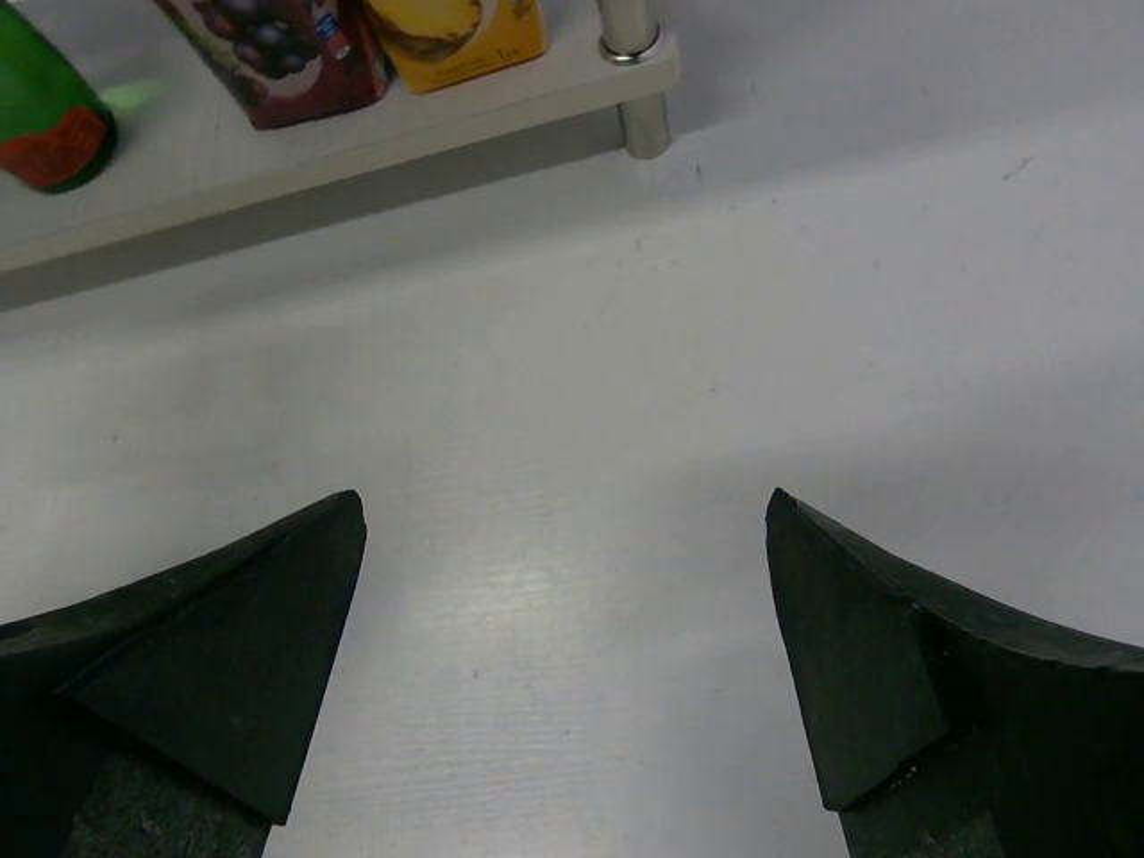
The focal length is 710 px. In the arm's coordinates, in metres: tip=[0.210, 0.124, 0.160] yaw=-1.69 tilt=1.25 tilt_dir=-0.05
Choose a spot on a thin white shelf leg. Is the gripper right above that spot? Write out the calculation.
Thin white shelf leg: at (646, 127)
Spot straight below the gripper: (661, 603)
Error right in the picture ≈ 0.003 m
Error up in the picture ≈ 0.233 m
Picture right, in the arm's axes = (cos(yaw), sin(yaw)) = (cos(-1.69), sin(-1.69)) = (-0.119, -0.993)
Picture up, in the arm's axes = (-sin(yaw), cos(yaw)) = (0.993, -0.119)
Move = error right × picture right + error up × picture up = 0.003 × (-0.119, -0.993) + 0.233 × (0.993, -0.119) = (0.231, -0.031) m
New position = tip + move = (0.210, 0.124) + (0.231, -0.031) = (0.441, 0.093) m
Length of the move = √(0.231² + (-0.031)²) = 0.233 m
Lined up (within 0.02 m)? 0.233 ≥ 0.02, so no
